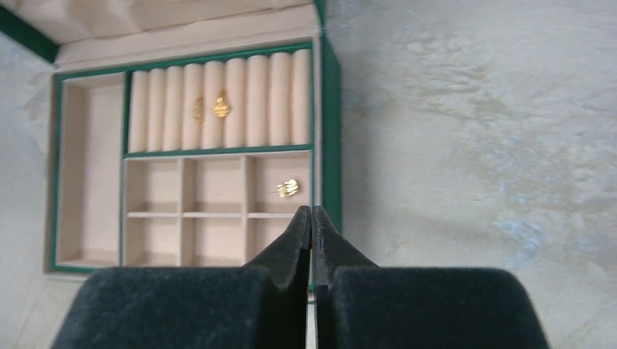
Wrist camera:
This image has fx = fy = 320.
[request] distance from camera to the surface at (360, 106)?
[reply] approximately 0.247 m
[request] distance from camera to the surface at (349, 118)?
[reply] approximately 0.248 m
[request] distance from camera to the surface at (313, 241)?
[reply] approximately 0.101 m
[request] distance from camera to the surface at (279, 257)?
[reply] approximately 0.085 m
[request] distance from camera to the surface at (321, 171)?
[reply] approximately 0.190 m
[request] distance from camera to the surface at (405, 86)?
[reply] approximately 0.239 m
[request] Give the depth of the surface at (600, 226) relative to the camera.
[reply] approximately 0.203 m
